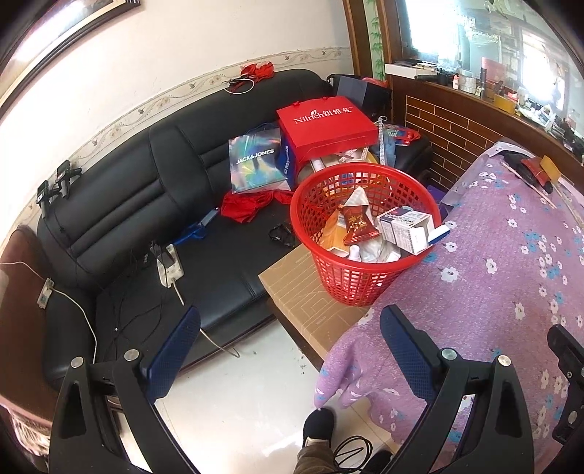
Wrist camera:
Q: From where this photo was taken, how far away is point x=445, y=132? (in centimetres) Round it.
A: 80 cm.
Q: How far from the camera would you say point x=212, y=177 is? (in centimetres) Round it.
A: 92 cm.
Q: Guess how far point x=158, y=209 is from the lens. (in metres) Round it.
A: 0.85 m.
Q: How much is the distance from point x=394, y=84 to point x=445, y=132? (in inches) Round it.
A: 16 in.
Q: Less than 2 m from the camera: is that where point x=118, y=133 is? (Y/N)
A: Y.
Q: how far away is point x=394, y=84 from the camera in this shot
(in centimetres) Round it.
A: 90 cm.
